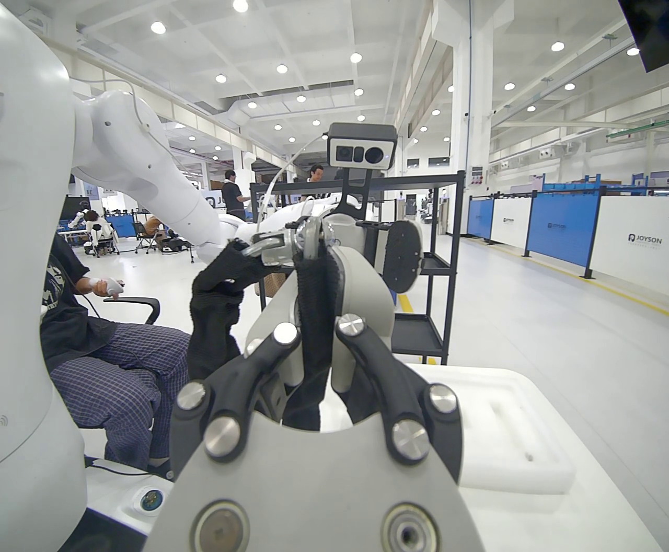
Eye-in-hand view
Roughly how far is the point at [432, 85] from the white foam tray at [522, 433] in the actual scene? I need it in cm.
680.6 centimeters
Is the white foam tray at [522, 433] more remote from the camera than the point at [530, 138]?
No
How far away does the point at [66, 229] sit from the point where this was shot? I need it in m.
3.421 meters
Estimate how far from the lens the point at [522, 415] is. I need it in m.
0.396 meters
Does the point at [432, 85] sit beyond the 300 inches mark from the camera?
No
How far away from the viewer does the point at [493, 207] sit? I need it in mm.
4743 millimeters
